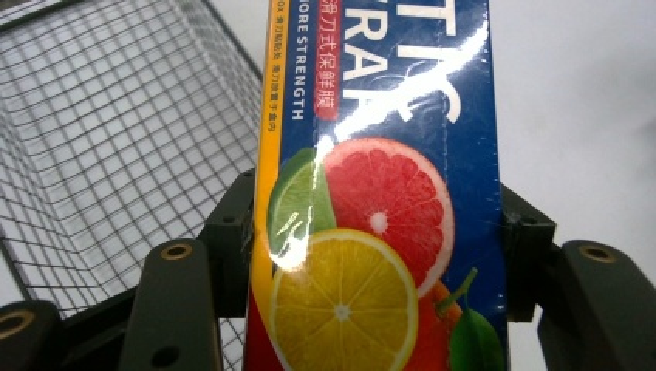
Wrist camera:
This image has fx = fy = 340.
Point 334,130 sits 8.1 cm from the camera.
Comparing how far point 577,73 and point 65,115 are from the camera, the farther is point 577,73.
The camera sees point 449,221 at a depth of 7.7 cm.
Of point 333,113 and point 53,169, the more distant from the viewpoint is point 53,169.
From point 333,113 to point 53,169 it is 25.9 cm.
